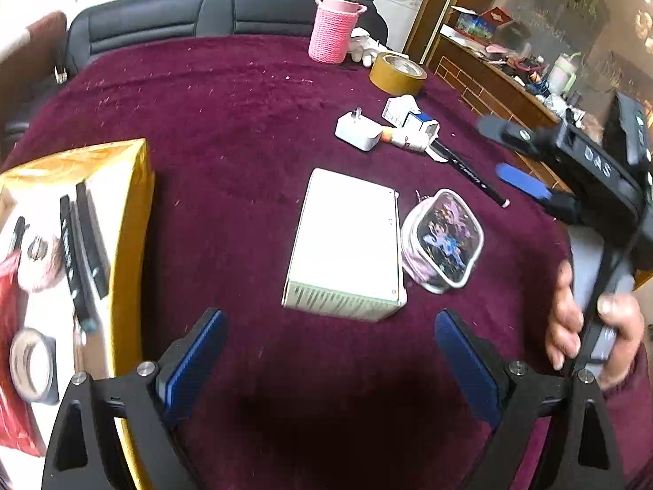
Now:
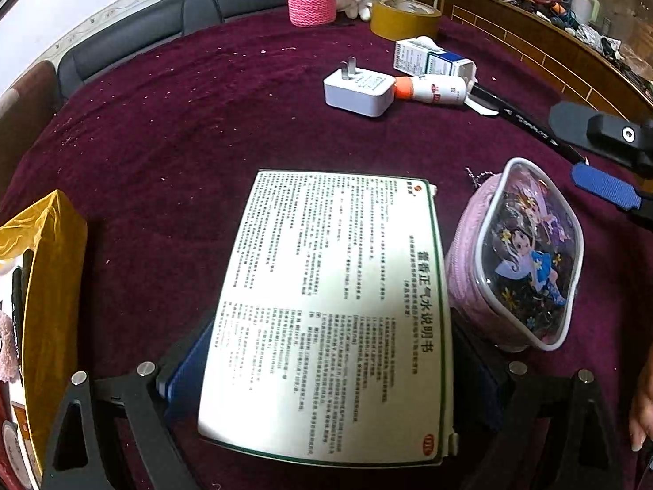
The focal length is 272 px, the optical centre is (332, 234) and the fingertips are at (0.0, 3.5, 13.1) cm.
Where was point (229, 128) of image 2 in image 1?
[270, 134]
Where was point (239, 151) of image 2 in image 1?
[279, 152]
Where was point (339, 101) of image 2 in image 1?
[344, 136]
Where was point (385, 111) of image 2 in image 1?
[372, 148]
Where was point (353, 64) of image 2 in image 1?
[358, 113]
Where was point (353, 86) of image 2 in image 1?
[357, 128]
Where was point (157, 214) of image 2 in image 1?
[221, 179]
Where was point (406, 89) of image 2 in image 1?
[388, 136]
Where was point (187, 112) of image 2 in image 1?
[234, 112]
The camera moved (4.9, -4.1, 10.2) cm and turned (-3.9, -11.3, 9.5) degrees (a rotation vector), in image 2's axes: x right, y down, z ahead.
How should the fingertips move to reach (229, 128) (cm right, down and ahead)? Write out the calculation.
In image 1: (270, 134)
Lens distortion: significant, but it mostly cancels in the depth
Without the rotation = (270, 134) rotated by (3.9, 11.3, -9.5) degrees = (307, 123)
Shift in x = 307 - 229 = 78 px
Pixels from centre = 307 - 332 = -25 px
Depth = (focal length * move right - pixels from centre * move ahead) / shift = (272 * 4.9 - (-25) * 10.2) / 78 = (1332.8 - (-255)) / 78 = 1587.8 / 78 = 20.4 cm
Right of the camera ≈ -8.6 cm
Down from the camera ≈ -8.8 cm
Offset = (right, down, depth) - fingertips = (-8.6, -8.8, 20.4) - (0.0, 3.5, 13.1) = (-8.6, -12.3, 7.3) cm
Between the fingers? no
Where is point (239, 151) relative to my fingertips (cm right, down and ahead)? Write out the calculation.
In image 1: (279, 152)
Lens distortion: small
Without the rotation = (279, 152) rotated by (3.9, 11.3, -9.5) degrees = (318, 139)
Shift in x = 318 - 239 = 79 px
Pixels from centre = 318 - 332 = -14 px
Depth = (focal length * move right - pixels from centre * move ahead) / shift = (272 * 4.9 - (-14) * 10.2) / 79 = (1332.8 - (-142.8)) / 79 = 1475.6 / 79 = 18.7 cm
Right of the camera ≈ -6.9 cm
Down from the camera ≈ -6.1 cm
Offset = (right, down, depth) - fingertips = (-6.9, -6.1, 18.7) - (0.0, 3.5, 13.1) = (-6.9, -9.6, 5.6) cm
Between the fingers? no
